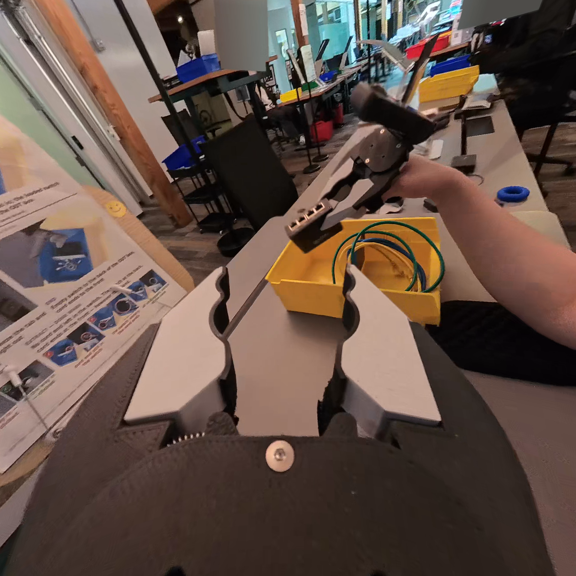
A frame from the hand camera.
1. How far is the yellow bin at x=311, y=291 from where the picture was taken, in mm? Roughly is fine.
~436 mm
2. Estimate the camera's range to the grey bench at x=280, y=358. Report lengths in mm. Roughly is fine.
~445 mm
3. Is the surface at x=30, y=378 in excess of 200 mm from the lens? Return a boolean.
true
